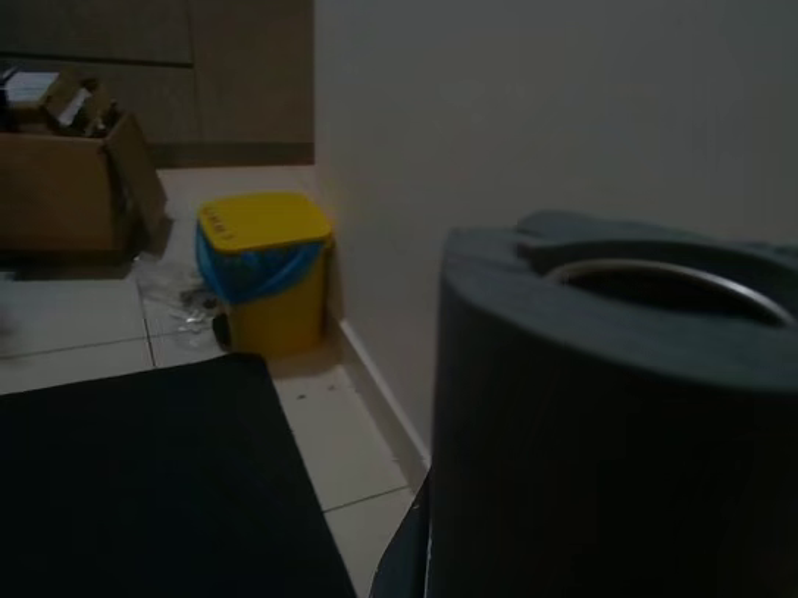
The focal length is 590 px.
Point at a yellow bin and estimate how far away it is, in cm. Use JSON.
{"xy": [266, 269], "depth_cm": 104.2}
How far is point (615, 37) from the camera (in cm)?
46.1
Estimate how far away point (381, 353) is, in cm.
101.6
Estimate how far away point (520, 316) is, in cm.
7.8
